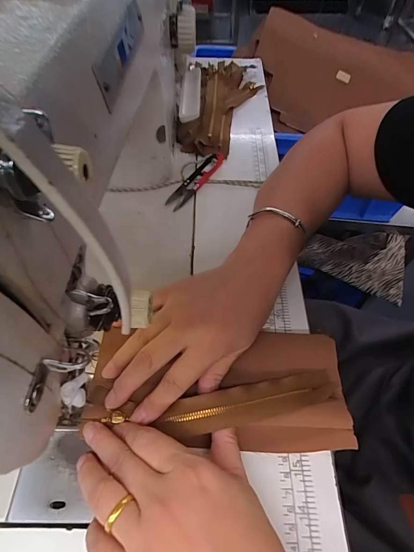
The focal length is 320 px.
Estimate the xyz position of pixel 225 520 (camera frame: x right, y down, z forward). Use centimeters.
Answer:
(1.0, 13.6, 17.5)

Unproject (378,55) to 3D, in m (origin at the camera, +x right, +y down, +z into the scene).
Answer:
(0.324, -0.415, 0.595)

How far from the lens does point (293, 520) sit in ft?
0.719

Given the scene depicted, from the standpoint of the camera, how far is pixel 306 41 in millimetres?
606

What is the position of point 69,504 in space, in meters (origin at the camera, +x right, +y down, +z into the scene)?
(-0.096, 0.159, 0.220)

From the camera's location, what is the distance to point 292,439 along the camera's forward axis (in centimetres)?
24.0

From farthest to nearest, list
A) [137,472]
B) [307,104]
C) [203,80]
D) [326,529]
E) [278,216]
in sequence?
[307,104], [203,80], [278,216], [326,529], [137,472]

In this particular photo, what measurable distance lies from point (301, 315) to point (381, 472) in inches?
9.55

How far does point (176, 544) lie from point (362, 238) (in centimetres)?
88.5

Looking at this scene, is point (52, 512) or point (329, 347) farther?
point (329, 347)

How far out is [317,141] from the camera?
0.346 m

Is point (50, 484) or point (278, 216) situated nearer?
point (50, 484)

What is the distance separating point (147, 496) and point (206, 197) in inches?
12.20

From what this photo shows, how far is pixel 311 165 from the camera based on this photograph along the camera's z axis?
13.18 inches

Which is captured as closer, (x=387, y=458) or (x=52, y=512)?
(x=52, y=512)

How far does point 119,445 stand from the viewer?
0.216 m

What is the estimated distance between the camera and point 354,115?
339 millimetres

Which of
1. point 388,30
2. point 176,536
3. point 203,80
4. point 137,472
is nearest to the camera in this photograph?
point 176,536

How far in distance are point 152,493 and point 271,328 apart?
0.547 feet

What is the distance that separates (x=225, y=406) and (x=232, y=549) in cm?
8.7

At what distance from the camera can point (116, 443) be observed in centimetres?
22.0

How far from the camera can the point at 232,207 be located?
1.298 ft

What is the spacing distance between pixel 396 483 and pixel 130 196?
0.461 metres
